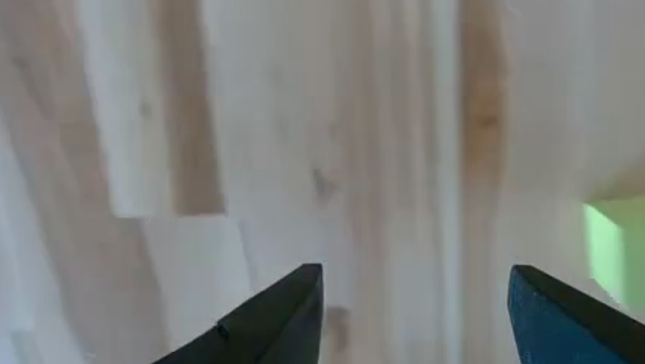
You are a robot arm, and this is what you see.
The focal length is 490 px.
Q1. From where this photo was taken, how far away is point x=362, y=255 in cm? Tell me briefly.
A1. The distance between the lens and point x=362, y=255 is 18.5cm.

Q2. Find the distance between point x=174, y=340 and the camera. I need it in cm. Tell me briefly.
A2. In this image, the depth of point x=174, y=340 is roughly 20.5cm.

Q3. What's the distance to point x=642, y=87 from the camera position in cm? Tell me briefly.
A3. Point x=642, y=87 sits 15.7cm from the camera.

